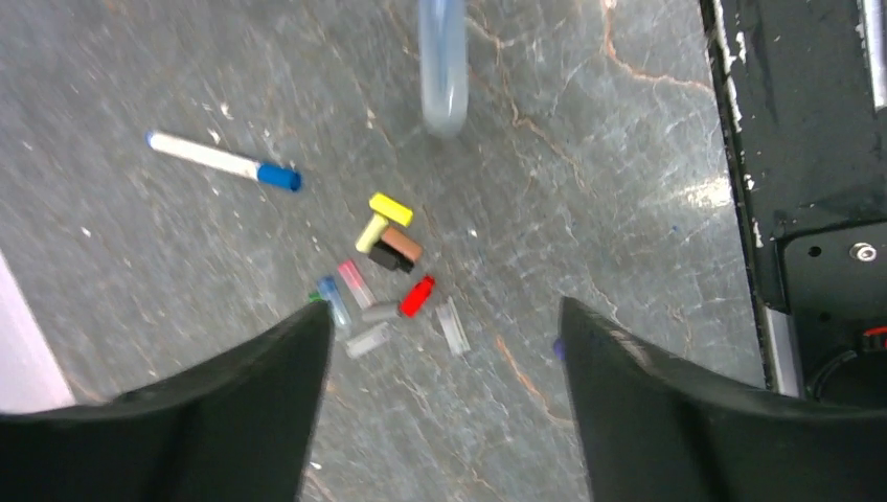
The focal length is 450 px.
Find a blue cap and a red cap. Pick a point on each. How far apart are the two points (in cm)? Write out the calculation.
Blue cap: pixel (272, 175), depth ≈ 34.3 cm
Red cap: pixel (414, 300), depth ≈ 33.5 cm
Offset in the image plane ≈ 14.4 cm
Depth offset = 34.3 - 33.5 = 0.8 cm
Straight-line distance = sqrt(offset in the image plane^2 + depth offset^2) = sqrt(14.4^2 + 0.8^2) = 14.4 cm
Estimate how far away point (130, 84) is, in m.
0.378
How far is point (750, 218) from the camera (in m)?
0.262
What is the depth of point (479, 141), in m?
0.300
